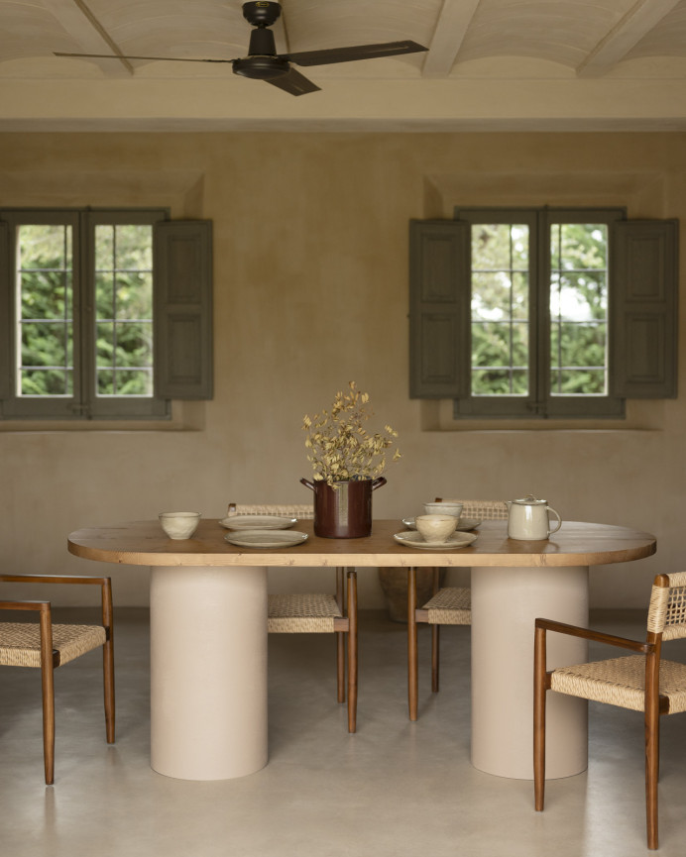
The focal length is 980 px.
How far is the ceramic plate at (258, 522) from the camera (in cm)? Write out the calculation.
Edges: (219, 523), (296, 521)
Actual size ≈ 29.4 cm
Size in the image = √((296 - 219)² + (523 - 521)²) = 77 px
Depth = focal length × actual size / size in the image = 980 × 29.4 / 77 = 374.2 cm
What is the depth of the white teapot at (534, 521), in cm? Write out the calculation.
Edges: (507, 519), (561, 519)
Actual size ≈ 19.0 cm
Size in the image = 561 - 507 = 54 px
Depth = focal length × actual size / size in the image = 980 × 19.0 / 54 = 344.8 cm
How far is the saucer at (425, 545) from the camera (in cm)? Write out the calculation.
Edges: (393, 539), (475, 540)
Actual size ≈ 27.9 cm
Size in the image = √((475 - 393)² + (540 - 539)²) = 82 px
Depth = focal length × actual size / size in the image = 980 × 27.9 / 82 = 333.4 cm
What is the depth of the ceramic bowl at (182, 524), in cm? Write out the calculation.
Edges: (159, 521), (199, 521)
Actual size ≈ 14.1 cm
Size in the image = 199 - 159 = 40 px
Depth = focal length × actual size / size in the image = 980 × 14.1 / 40 = 345.4 cm
